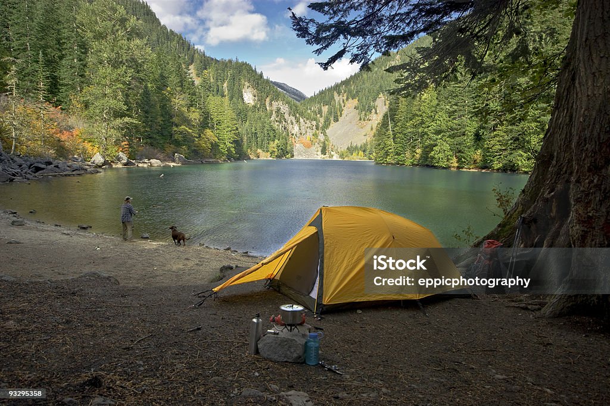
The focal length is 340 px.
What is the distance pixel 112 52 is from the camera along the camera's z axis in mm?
45656

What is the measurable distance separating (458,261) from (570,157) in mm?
3352

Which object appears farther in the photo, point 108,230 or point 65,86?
point 65,86

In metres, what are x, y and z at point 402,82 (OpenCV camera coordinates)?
(2.17, -2.68, 7.48)

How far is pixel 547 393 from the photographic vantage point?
3.36m

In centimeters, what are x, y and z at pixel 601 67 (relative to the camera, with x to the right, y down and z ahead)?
(403, -184, 458)

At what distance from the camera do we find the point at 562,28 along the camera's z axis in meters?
13.9

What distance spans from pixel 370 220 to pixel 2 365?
17.6 feet

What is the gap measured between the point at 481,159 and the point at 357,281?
5447 centimetres

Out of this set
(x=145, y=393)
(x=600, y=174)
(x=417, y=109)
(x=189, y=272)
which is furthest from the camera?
(x=417, y=109)

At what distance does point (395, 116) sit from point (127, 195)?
204 ft

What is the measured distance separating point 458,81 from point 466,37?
179 centimetres

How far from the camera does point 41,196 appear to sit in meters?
21.0

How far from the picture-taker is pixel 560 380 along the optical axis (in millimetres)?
3598

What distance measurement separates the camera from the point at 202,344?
3.94 meters

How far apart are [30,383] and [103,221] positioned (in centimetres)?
1583

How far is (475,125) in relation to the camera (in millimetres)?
52344

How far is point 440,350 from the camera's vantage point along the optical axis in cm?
439

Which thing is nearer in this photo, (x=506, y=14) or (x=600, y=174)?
(x=600, y=174)

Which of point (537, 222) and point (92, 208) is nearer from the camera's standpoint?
point (537, 222)

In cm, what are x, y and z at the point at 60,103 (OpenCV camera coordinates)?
(-3376, -1377, 4653)

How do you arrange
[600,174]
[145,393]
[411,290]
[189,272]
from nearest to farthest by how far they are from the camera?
[145,393]
[600,174]
[411,290]
[189,272]

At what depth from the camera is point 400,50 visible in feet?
24.0
